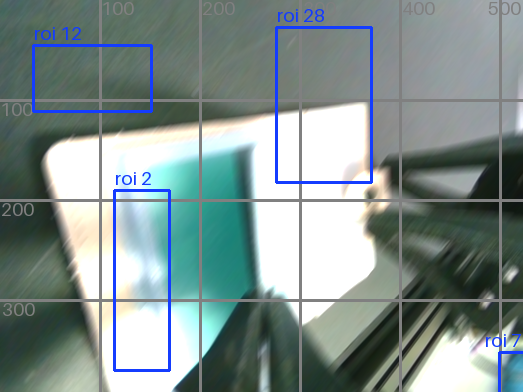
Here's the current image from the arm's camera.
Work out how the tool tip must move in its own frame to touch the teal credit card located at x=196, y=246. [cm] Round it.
Seen from the gripper's frame, the fingertips reach the teal credit card located at x=196, y=246 by moving 2cm to the left, 1cm up and 2cm forward.
